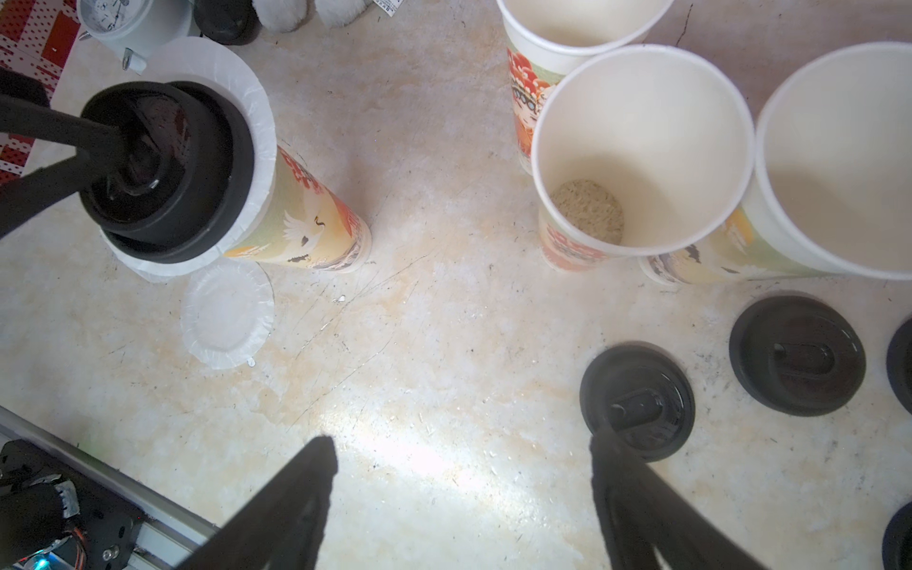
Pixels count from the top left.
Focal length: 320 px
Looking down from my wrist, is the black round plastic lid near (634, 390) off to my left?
no

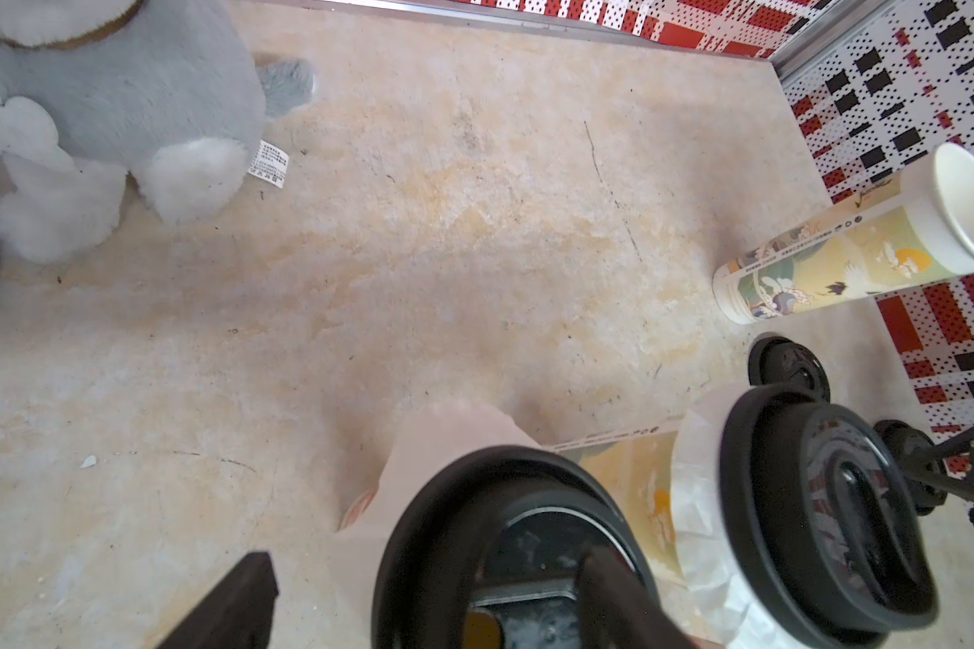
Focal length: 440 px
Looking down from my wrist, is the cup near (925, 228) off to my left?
no

